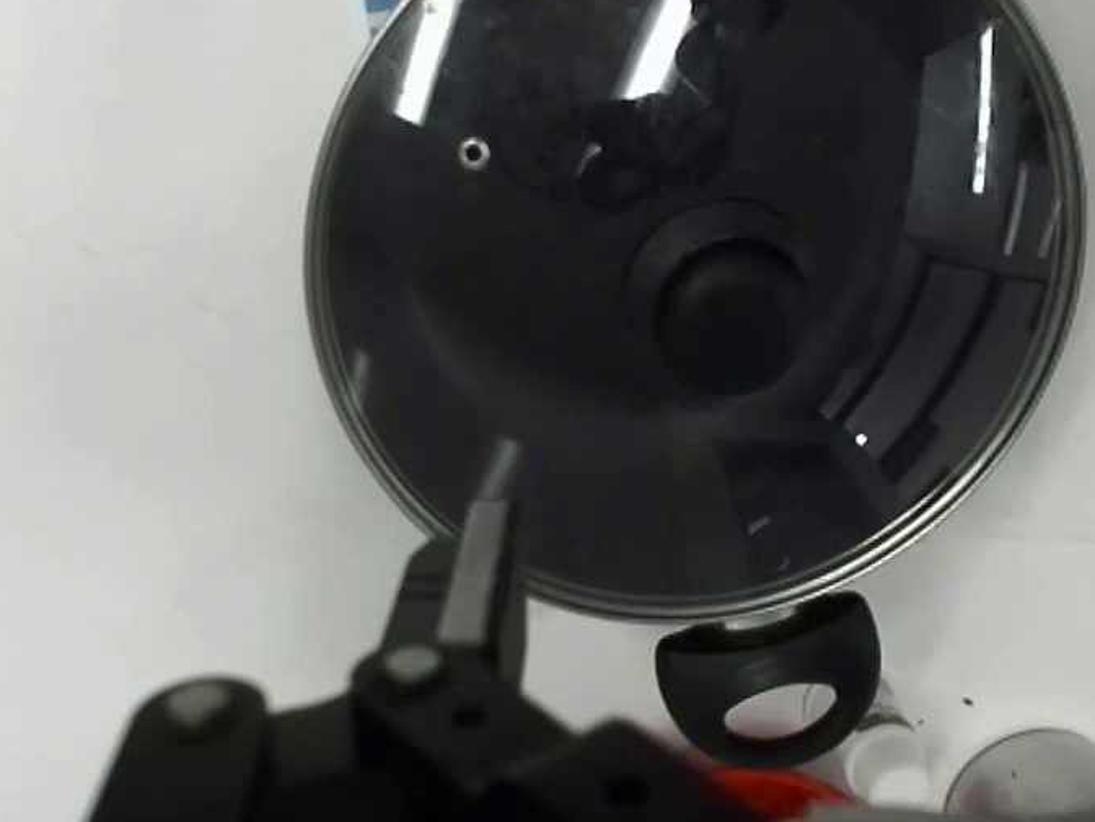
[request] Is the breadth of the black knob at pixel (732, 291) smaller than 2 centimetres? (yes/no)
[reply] No
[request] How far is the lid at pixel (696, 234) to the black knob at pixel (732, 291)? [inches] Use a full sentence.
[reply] The black knob at pixel (732, 291) lies at a distance from the lid at pixel (696, 234) of about 0.9 inches.
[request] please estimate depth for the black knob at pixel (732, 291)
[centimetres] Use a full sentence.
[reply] The black knob at pixel (732, 291) has a depth from the camera of 33.5 centimetres.
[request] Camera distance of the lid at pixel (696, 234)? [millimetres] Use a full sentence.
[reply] From the viewpoint of this photo, the lid at pixel (696, 234) is 347 millimetres away.
